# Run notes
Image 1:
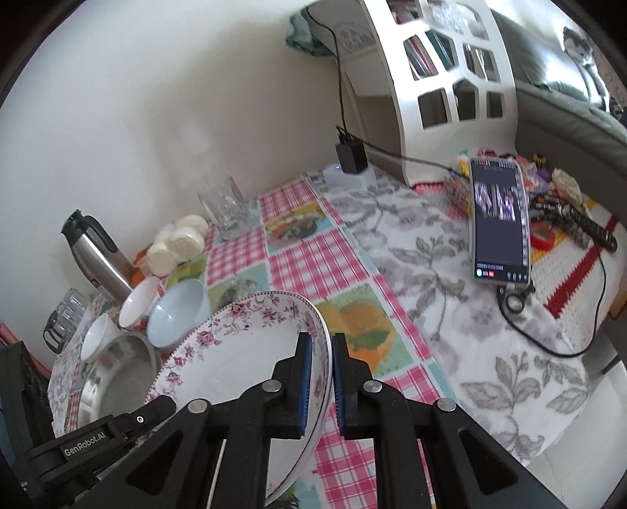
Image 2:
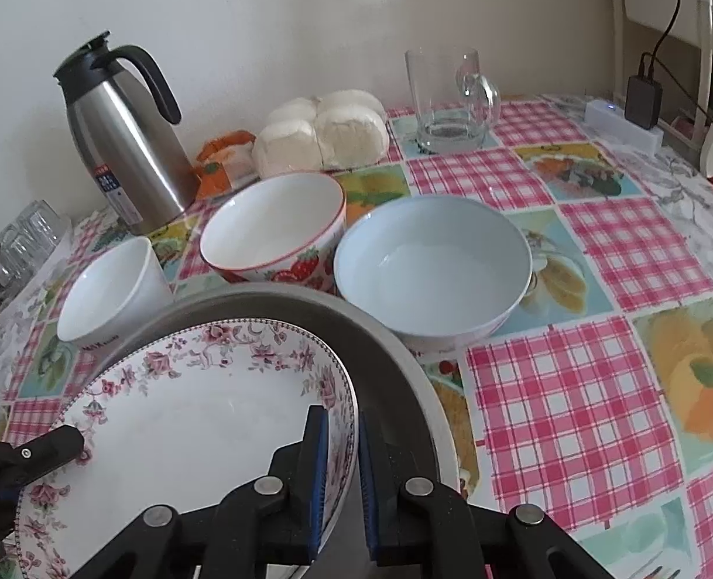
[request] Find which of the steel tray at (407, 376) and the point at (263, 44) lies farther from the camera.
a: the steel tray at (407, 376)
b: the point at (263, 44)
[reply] b
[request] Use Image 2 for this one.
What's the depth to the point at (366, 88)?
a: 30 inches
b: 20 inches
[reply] b
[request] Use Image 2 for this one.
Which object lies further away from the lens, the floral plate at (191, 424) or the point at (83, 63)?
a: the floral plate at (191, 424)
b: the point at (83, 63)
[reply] b
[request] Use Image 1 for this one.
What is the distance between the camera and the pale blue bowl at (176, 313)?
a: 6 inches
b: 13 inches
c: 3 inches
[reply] b
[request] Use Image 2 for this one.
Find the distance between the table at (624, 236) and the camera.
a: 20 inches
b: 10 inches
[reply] b
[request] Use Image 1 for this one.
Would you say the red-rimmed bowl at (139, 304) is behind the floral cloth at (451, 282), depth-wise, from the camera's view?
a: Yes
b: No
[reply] a
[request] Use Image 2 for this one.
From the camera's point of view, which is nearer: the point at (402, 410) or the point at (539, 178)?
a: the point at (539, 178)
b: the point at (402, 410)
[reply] b
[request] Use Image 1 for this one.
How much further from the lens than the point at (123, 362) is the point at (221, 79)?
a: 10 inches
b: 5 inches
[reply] b
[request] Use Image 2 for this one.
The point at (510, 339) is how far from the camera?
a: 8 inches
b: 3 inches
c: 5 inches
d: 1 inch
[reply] a
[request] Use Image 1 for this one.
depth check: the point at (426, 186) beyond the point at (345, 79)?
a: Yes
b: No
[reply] b
